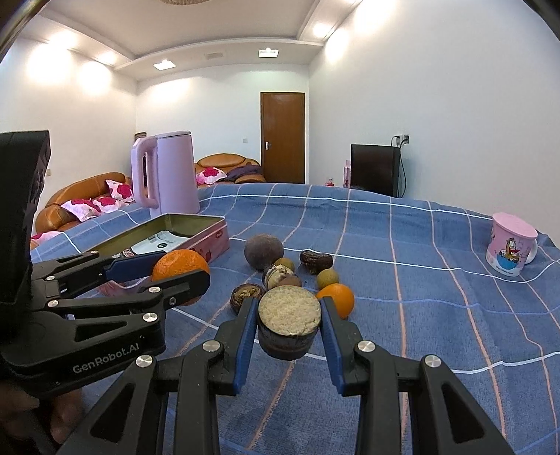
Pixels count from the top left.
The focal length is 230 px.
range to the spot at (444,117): 39.8 inches
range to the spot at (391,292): 9.0 inches
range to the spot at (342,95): 98.4 inches
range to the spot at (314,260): 10.6 inches
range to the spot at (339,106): 103.5 inches
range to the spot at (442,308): 7.3 inches
